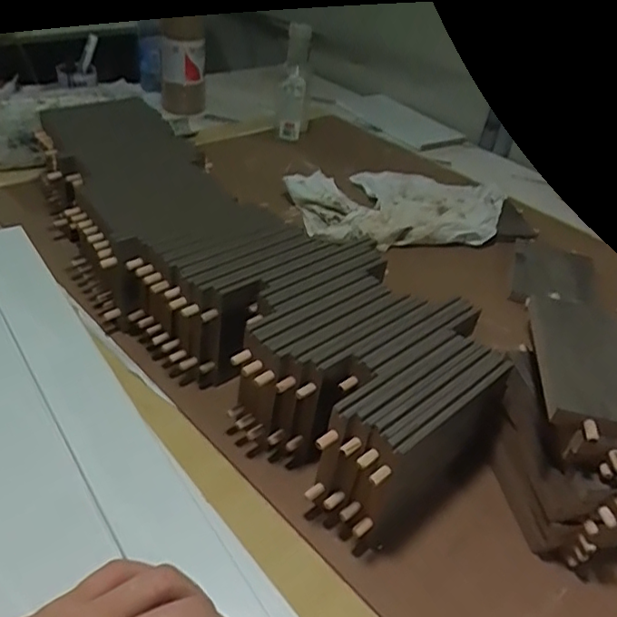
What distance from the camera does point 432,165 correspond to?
1064mm

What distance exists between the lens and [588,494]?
42.7 cm

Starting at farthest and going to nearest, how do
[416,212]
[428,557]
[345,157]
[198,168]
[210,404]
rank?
[345,157], [416,212], [198,168], [210,404], [428,557]

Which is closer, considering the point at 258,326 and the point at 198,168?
the point at 258,326

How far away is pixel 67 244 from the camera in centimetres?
76.1

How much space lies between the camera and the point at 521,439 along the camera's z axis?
1.649 ft

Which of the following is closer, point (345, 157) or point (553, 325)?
point (553, 325)

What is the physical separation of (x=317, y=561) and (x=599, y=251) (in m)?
0.707

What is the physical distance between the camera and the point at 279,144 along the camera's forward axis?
3.559ft

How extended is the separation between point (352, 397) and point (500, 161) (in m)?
0.944

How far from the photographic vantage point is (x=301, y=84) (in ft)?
3.446

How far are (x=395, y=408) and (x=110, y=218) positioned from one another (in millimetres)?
432

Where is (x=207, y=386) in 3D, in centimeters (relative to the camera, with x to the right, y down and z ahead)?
(-10.1, 7.9, 58.3)

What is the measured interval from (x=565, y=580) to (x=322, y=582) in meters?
0.195

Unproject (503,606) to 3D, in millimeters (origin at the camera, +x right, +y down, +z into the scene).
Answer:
(149, 228, 445)

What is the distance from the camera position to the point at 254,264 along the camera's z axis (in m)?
0.560

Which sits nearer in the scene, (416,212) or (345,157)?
(416,212)

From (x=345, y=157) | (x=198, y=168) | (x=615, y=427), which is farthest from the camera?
(x=345, y=157)

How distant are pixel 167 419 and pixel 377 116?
1.139m

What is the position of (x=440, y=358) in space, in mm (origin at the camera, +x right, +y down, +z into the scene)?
(109, 42, 482)

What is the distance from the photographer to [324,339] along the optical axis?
0.485m

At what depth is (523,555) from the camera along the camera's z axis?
0.479m

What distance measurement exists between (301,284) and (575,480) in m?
0.278
